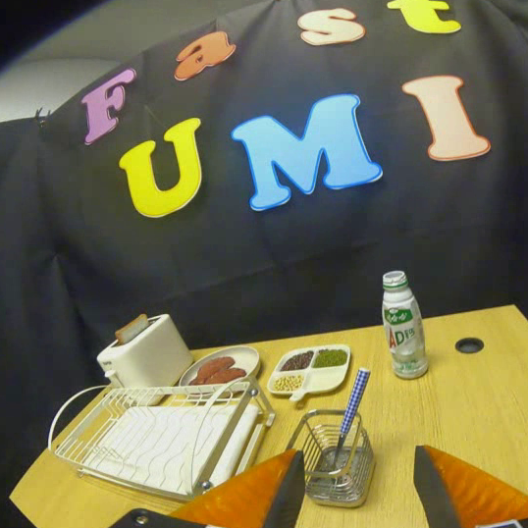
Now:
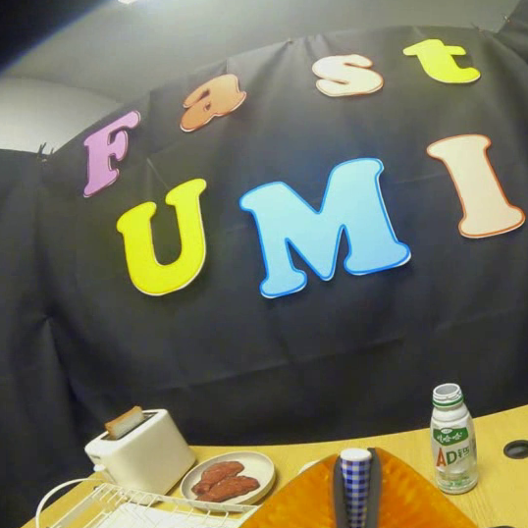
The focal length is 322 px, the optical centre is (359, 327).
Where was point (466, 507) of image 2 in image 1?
[415, 392]
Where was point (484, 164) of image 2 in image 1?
[455, 100]
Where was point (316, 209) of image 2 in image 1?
[299, 136]
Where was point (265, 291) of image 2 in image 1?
[254, 205]
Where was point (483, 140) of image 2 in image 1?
[456, 81]
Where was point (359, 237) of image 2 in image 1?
[337, 158]
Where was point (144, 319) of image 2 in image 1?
[147, 239]
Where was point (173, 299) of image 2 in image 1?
[173, 219]
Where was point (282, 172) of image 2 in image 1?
[268, 108]
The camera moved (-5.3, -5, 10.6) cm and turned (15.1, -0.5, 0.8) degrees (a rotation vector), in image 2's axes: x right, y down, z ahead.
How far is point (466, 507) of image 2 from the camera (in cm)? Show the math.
Same point in image 1: (415, 392)
Lens distortion: too large to triangulate
Depth by eye: about 36.6 cm
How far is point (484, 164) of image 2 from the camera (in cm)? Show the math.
Same point in image 1: (455, 100)
Lens distortion: too large to triangulate
Depth by eye: about 61.4 cm
